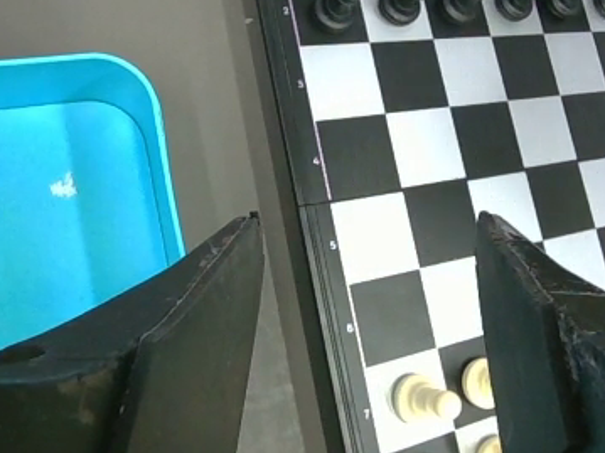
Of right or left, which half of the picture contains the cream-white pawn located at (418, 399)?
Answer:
right
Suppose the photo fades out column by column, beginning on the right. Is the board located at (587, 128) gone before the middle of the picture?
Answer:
yes
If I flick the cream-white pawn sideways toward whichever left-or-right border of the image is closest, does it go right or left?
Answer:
right
